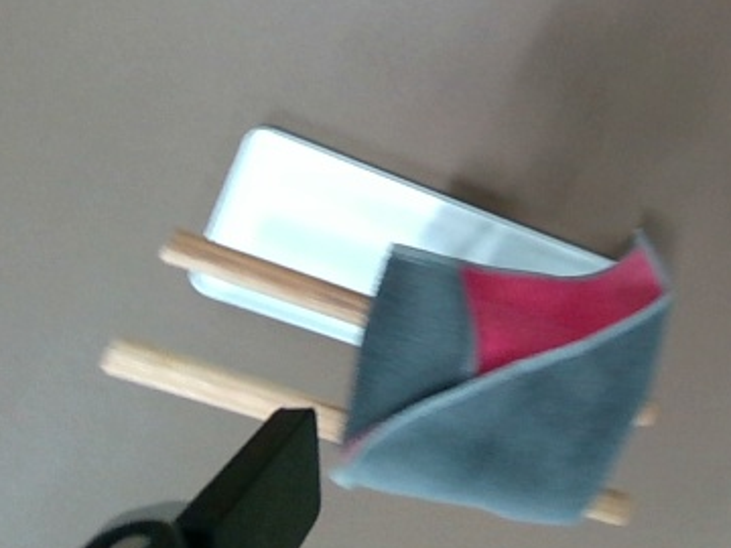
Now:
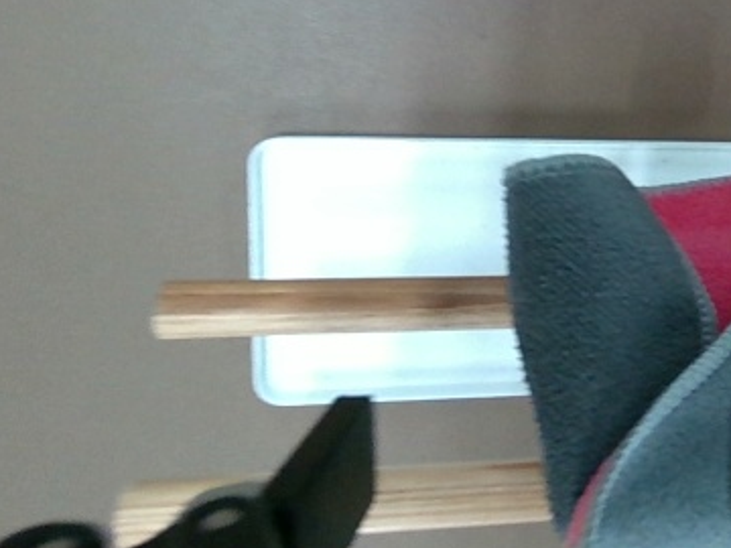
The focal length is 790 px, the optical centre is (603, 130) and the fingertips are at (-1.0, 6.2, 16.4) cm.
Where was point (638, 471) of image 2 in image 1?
[395, 439]
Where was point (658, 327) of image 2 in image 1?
[438, 365]
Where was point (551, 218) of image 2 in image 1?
[404, 287]
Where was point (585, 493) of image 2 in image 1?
[362, 439]
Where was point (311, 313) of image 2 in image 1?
[252, 279]
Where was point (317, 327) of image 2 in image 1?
[254, 288]
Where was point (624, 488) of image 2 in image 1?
[384, 444]
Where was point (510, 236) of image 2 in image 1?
[380, 284]
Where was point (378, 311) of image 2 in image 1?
[290, 290]
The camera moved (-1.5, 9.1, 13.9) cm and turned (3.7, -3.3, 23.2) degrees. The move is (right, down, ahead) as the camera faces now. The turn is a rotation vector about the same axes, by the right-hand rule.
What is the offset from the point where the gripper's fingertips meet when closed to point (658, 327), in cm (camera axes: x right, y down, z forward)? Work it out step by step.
Same point in image 1: (438, 365)
Lens distortion: small
Corrected for the turn = (438, 365) rotated by (-3.7, 3.3, -23.2) degrees = (598, 457)
Disparity in y = 457 − 327 = 130 px
Pixels from centre = 457 − 130 = 327 px
Depth = (focal length × move down − pixels from centre × move ahead) ÷ disparity = (790 × 9.1 − 327 × 13.9) ÷ 130 = (7189 − 4545.3) ÷ 130 = 2643.7 ÷ 130 = 20.3 cm
Right of the camera = (x − centre x) × depth ÷ focal length = (658 − 603) × 20.3 ÷ 790 = 1.4 cm
Down from the camera = (y − centre y) × depth ÷ focal length = (327 − 130) × 20.3 ÷ 790 = 5.1 cm
Offset = (right, down, depth) − fingertips = (1.4, 5.1, 20.3) − (-1.0, 6.2, 16.4) = (2.4, -1.1, 3.9) cm
Between the fingers? no
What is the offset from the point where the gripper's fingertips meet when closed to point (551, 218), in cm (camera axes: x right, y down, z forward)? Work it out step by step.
Same point in image 1: (404, 287)
Lens distortion: small
Corrected for the turn = (404, 287) rotated by (-3.7, 3.3, -23.2) degrees = (536, 395)
Disparity in y = 395 − 218 = 177 px
Pixels from centre = 395 − 130 = 265 px
Depth = (focal length × move down − pixels from centre × move ahead) ÷ disparity = (790 × 9.1 − 265 × 13.9) ÷ 177 = (7189 − 3683.5) ÷ 177 = 3505.5 ÷ 177 = 19.8 cm
Right of the camera = (x − centre x) × depth ÷ focal length = (551 − 603) × 19.8 ÷ 790 = -1.3 cm
Down from the camera = (y − centre y) × depth ÷ focal length = (218 − 130) × 19.8 ÷ 790 = 2.2 cm
Offset = (right, down, depth) − fingertips = (-1.3, 2.2, 19.8) − (-1.0, 6.2, 16.4) = (-0.3, -4.0, 3.4) cm
Between the fingers? no
